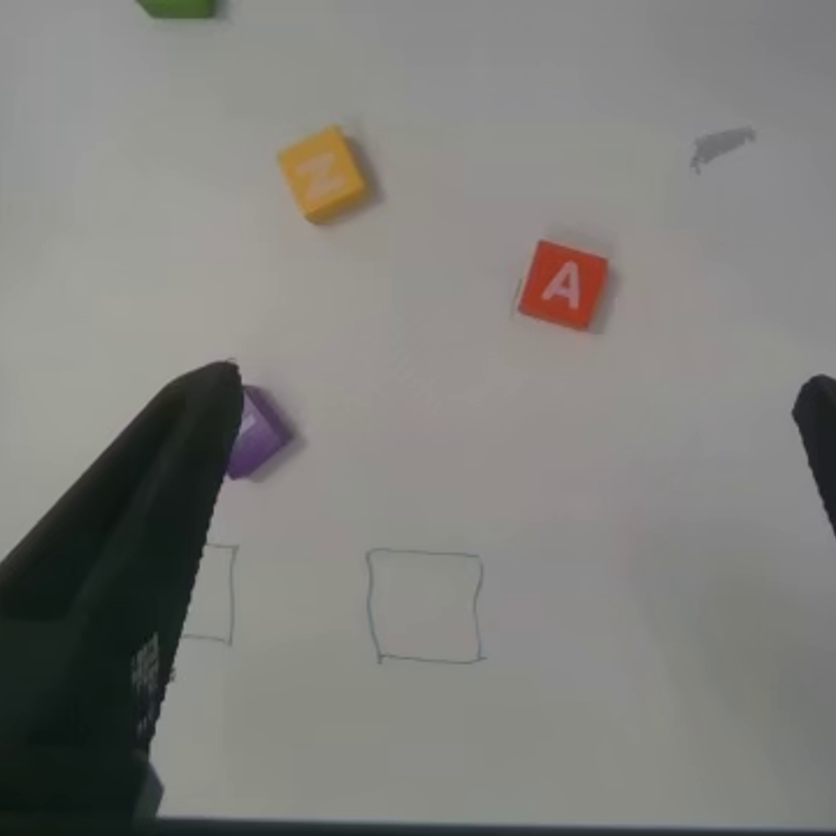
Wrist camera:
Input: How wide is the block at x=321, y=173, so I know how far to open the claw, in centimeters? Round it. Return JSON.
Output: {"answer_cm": 3}
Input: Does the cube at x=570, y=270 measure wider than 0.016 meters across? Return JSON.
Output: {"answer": true}
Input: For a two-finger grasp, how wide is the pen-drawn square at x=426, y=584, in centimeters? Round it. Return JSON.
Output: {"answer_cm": 5}
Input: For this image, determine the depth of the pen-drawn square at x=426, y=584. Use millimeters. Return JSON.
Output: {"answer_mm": 329}
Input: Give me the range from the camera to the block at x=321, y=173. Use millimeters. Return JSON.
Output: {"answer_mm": 316}
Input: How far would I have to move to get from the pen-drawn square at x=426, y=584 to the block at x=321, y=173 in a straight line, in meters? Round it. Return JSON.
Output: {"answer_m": 0.18}
